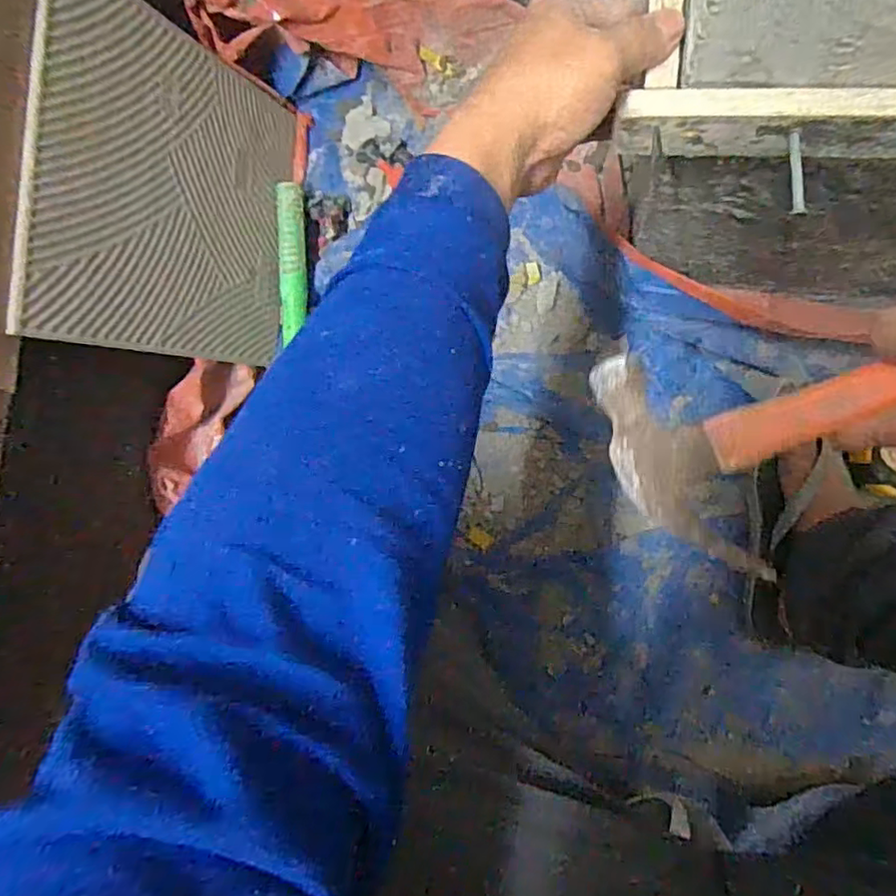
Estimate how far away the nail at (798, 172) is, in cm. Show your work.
Edge pixels: (794, 129), (799, 215)
Physical size ≈ 4.5 cm
Size in pixels = √((799 - 794)² + (215 - 129)²) = 86 px
Focal length ≈ 620 px
Depth = focal length · physical size / size in pixels = 620 · 4.5 / 86 = 32.4 cm
